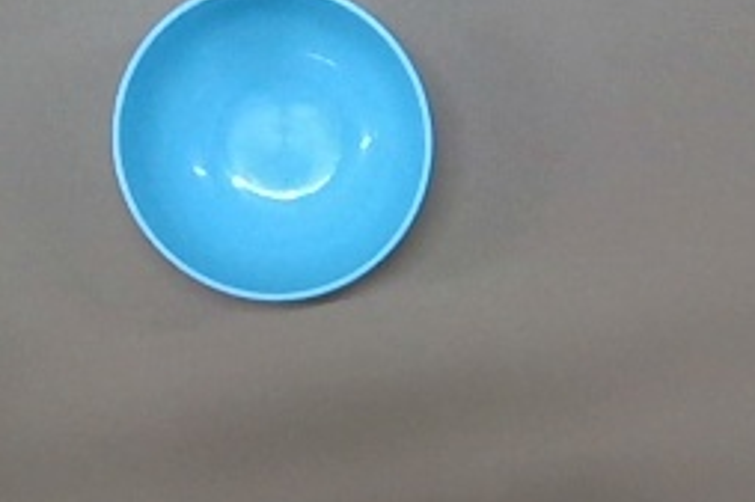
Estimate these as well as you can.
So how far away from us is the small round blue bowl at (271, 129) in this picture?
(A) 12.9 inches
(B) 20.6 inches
B
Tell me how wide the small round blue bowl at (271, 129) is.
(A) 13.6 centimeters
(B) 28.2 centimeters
A
